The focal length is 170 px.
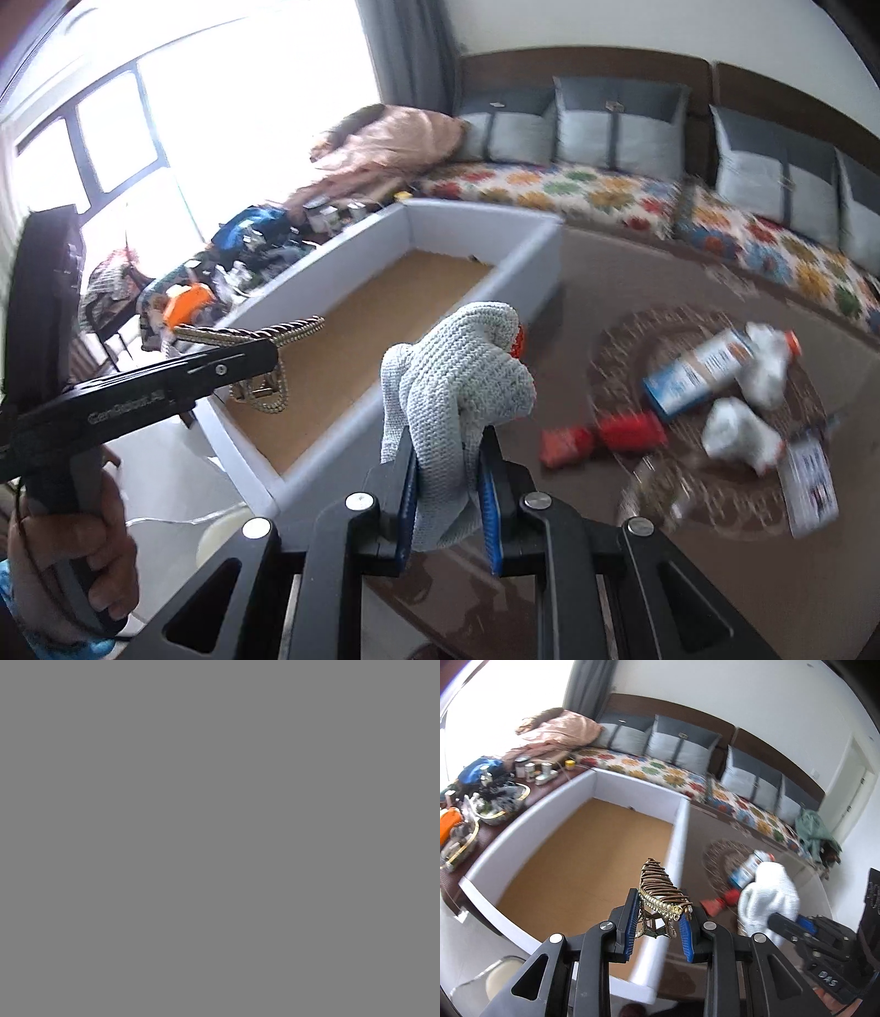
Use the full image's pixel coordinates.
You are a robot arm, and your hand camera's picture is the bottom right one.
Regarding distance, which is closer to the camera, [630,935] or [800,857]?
[630,935]

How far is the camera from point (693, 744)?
117.8 cm

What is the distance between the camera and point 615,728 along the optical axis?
116.1 centimetres

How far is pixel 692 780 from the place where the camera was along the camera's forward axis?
1.149m

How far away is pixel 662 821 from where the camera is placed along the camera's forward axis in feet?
1.734

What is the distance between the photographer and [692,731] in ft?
3.773

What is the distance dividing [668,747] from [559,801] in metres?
1.190

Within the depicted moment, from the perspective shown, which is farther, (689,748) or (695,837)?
(689,748)

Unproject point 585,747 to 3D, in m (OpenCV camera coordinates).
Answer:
(-0.602, -0.895, 1.177)

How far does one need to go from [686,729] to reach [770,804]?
3.259 ft

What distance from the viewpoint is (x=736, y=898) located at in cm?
36.1

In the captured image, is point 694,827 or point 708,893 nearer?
point 708,893

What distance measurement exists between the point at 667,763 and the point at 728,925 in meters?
1.311

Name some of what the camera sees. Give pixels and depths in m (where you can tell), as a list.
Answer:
- white box (674, 858): 0.290 m
- green cloth (814, 830)
- sofa (687, 775): 1.187 m

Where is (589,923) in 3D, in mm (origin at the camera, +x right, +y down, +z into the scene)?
(-114, 128, 261)

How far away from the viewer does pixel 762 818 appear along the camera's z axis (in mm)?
1105

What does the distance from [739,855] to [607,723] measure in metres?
1.502

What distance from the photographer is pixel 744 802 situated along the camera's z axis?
1.195m
